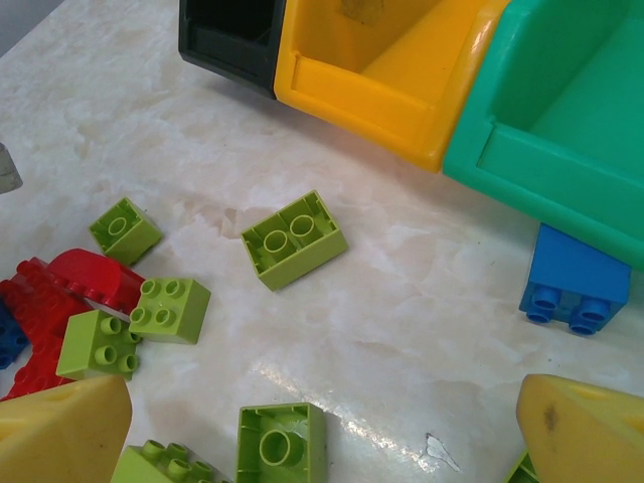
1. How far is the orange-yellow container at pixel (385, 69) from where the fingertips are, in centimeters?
24.2 centimeters
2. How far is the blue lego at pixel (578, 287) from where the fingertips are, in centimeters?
10.7 centimeters
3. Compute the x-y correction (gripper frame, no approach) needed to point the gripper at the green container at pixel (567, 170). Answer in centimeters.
8.8 centimeters right / 3.5 centimeters up
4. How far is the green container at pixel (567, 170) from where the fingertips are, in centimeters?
11.9 centimeters
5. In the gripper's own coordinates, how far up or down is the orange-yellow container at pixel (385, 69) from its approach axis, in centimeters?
6.3 centimeters up
